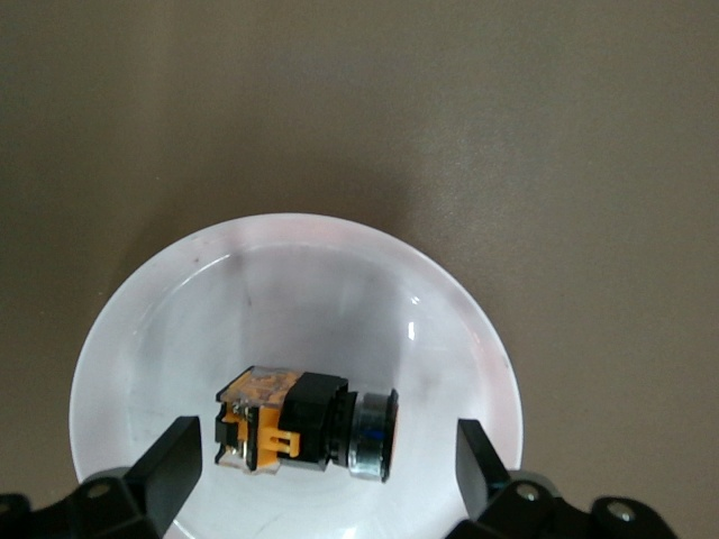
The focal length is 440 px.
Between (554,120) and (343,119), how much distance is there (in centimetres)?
8.8

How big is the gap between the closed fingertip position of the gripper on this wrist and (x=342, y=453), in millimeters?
9

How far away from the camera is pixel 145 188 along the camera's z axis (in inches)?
7.33

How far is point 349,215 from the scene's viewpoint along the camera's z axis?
0.187 m

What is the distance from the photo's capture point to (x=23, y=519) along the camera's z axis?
9.7 cm

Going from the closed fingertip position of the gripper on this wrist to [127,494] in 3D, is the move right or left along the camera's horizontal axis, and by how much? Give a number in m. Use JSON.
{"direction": "left", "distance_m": 0.046}

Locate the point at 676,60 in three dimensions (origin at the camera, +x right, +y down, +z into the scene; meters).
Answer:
(0.129, -0.087, 0.177)

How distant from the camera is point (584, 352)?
0.638 feet

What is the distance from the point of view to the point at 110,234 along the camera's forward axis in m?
0.189

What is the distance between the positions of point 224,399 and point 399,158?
0.121 m

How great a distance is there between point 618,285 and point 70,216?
242 millimetres

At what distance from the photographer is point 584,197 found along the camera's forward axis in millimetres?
185

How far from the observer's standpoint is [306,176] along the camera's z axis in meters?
0.185

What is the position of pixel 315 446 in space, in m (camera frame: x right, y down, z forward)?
(-0.017, 0.064, 0.159)

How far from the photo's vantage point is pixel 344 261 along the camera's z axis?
18.2 cm

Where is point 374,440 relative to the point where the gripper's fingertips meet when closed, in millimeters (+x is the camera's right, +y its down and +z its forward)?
(15, 3, -3)

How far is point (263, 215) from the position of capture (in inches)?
6.82

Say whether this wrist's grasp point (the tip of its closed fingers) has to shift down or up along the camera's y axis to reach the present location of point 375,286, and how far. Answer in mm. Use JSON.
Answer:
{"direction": "up", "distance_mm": 53}

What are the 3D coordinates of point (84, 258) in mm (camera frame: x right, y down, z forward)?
(-123, -6, 191)

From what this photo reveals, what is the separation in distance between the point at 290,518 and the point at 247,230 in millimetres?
135

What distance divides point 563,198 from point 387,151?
3.07 inches

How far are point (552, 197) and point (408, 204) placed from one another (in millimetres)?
62
